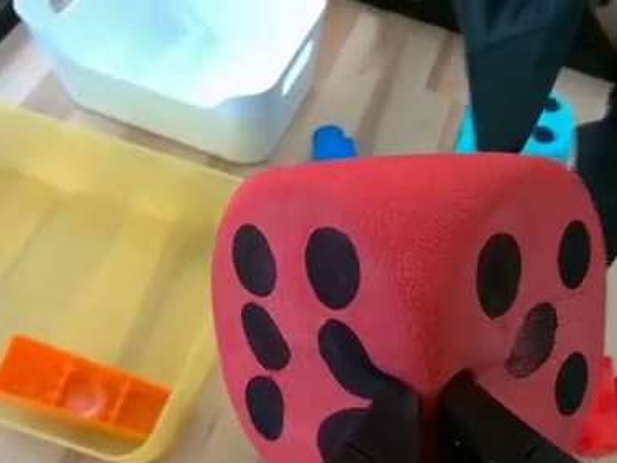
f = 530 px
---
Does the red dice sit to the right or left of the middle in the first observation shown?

Right.

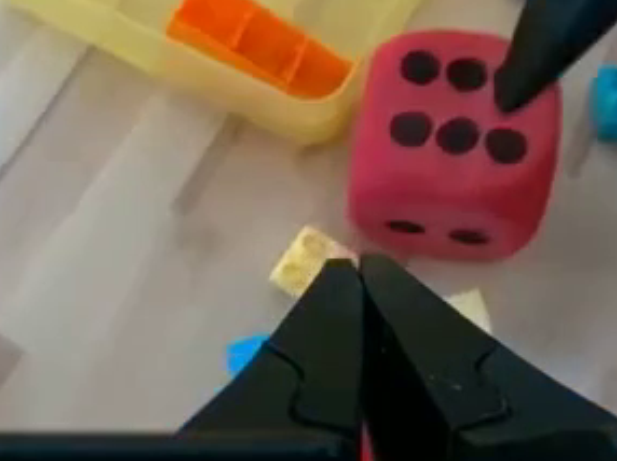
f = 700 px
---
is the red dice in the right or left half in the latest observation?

Right.

